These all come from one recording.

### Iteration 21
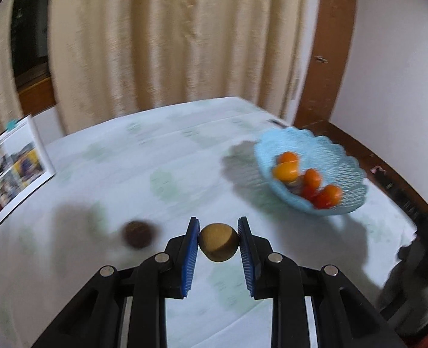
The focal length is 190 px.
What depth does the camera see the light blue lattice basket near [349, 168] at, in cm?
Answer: 29.2

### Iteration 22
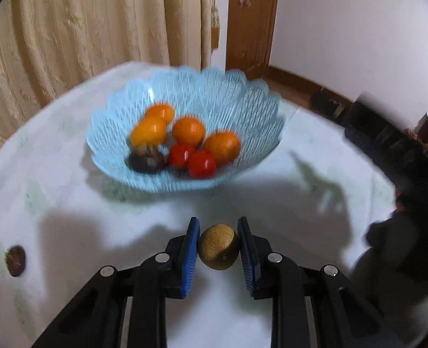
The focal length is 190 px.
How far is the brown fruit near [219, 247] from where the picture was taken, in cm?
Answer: 9.6
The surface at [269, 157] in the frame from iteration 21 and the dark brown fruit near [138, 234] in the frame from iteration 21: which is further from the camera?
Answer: surface at [269, 157] in the frame from iteration 21

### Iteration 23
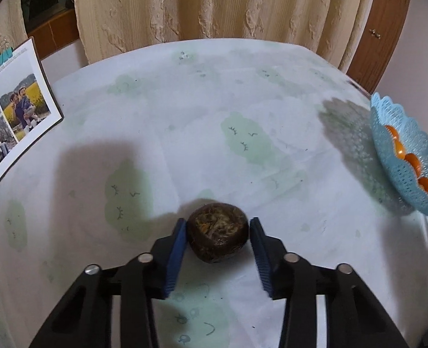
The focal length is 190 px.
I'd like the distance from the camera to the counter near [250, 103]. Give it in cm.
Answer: 21.1
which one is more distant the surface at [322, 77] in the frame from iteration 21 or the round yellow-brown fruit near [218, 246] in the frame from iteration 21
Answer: surface at [322, 77] in the frame from iteration 21

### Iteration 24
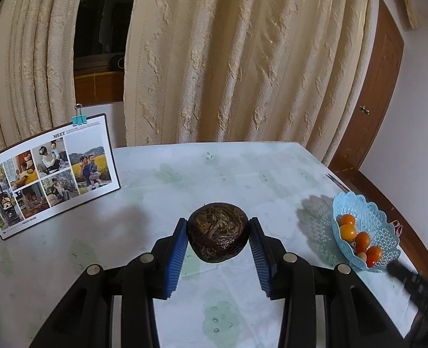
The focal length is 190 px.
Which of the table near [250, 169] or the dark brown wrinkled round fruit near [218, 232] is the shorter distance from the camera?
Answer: dark brown wrinkled round fruit
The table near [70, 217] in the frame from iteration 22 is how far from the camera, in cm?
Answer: 15.6
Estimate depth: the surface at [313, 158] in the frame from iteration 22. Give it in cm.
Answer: 21.3
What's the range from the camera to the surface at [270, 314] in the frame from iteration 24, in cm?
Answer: 18.7
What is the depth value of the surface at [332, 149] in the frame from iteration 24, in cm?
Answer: 98.7
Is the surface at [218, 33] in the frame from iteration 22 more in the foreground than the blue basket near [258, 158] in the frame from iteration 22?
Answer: nope
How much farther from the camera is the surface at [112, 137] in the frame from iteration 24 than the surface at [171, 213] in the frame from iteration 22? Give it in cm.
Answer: 47.5
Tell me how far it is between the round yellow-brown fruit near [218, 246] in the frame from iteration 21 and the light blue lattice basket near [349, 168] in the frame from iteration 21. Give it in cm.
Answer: 32.8
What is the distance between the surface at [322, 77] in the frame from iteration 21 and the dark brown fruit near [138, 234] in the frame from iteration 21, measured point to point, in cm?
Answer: 197.7
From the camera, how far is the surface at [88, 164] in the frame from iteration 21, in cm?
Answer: 31.6
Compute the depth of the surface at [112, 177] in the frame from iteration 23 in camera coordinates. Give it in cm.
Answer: 14.6
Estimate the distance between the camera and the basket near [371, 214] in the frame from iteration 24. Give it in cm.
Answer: 32.6
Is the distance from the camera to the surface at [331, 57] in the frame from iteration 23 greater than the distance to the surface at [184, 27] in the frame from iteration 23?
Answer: yep
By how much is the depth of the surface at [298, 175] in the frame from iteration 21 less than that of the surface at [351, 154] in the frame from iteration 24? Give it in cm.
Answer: 133.8
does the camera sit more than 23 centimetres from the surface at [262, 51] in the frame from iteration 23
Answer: yep
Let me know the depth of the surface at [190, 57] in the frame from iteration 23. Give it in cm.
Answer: 27.6
